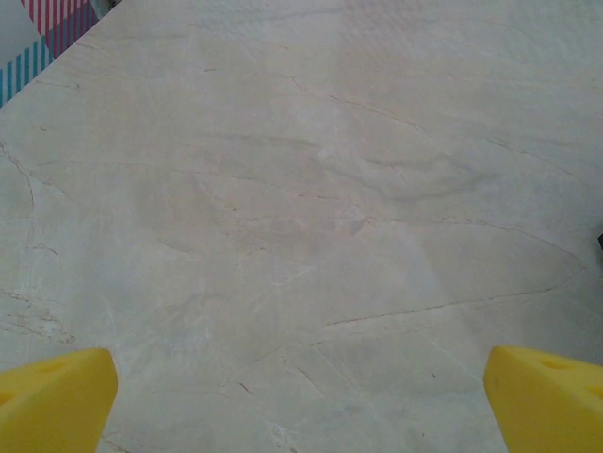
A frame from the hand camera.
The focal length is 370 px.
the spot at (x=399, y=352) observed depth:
14.4 cm
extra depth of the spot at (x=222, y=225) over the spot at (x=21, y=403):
12.2 cm
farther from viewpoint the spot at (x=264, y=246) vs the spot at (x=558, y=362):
the spot at (x=264, y=246)
